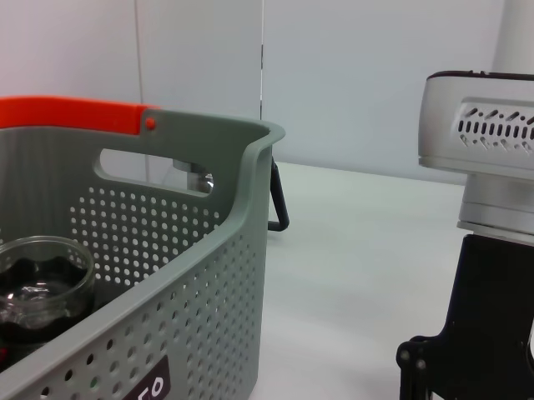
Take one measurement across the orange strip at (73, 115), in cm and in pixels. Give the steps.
Actual size ~ 2.4 cm
Endpoints: (73, 127), (74, 97)
Size in pixels = sqrt((74 - 73)**2 + (127 - 97)**2) = 30 px
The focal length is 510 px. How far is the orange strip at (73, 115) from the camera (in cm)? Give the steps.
Distance = focal length * actual size / size in pixels = 510 * 2.4 / 30 = 40.8 cm
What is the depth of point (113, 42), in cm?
53.6
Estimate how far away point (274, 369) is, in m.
0.398
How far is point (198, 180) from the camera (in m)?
0.573
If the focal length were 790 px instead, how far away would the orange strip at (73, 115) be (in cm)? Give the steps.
Distance = focal length * actual size / size in pixels = 790 * 2.4 / 30 = 63.2 cm
